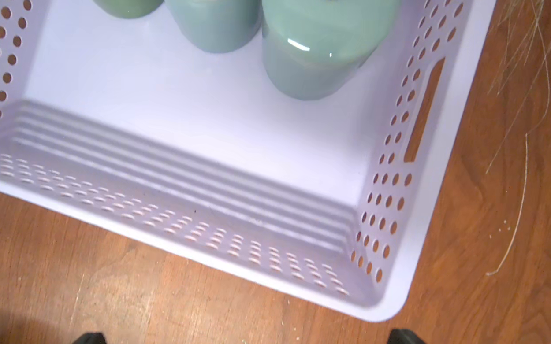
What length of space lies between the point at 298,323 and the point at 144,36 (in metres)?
0.268

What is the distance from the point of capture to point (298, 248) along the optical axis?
24.2cm

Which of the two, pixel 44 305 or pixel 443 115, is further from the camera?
pixel 44 305

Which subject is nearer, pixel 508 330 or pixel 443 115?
pixel 443 115

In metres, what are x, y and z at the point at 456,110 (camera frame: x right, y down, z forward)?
(0.103, -0.033, 0.181)

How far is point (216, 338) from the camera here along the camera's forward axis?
252 millimetres

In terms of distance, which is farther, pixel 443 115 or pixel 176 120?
pixel 176 120

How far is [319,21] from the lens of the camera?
17.1 centimetres

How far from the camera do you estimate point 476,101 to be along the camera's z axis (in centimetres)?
26.6

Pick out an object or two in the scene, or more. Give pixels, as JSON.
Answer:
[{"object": "lavender perforated plastic basket", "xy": [159, 215]}]

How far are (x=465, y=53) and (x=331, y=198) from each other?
5.03 inches

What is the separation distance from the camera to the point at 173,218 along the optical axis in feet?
0.708

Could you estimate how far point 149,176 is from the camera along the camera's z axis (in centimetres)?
25.0

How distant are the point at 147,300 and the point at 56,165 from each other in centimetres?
13.4

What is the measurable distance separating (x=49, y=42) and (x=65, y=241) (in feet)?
0.540

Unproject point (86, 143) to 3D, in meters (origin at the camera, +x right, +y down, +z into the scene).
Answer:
(-0.167, -0.023, 0.248)

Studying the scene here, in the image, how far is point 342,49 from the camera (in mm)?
175

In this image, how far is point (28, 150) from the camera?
24.4cm
